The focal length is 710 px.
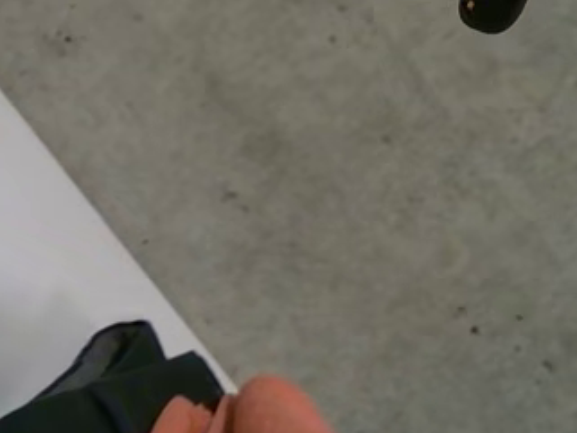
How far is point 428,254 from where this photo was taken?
656mm

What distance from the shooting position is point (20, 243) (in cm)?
44.7

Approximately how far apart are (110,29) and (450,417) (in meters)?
0.47

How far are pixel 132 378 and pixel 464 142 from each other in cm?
40.2

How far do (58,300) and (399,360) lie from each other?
347mm

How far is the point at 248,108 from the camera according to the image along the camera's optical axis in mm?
626

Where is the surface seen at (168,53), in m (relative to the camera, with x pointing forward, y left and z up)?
(0.614, 0.107, 0.145)

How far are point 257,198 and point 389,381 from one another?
0.21m

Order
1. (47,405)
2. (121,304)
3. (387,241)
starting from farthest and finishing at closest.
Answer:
(387,241), (121,304), (47,405)

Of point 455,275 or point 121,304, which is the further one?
point 455,275

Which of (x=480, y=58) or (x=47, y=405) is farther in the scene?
(x=480, y=58)

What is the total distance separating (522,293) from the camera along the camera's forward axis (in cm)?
66.6

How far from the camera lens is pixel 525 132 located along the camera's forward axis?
2.093 ft

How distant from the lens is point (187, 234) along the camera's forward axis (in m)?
0.65

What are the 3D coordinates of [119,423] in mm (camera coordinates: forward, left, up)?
(303, 73, -90)

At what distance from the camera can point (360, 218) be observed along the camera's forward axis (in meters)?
0.65

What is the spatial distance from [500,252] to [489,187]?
0.06 m

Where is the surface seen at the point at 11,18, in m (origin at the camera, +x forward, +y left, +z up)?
(0.604, 0.248, 0.178)

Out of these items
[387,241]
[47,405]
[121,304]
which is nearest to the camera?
[47,405]

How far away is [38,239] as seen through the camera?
0.48 m

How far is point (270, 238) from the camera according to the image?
0.65 meters

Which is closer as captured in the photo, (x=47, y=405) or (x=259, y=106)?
(x=47, y=405)

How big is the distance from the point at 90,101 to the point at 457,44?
32.4cm
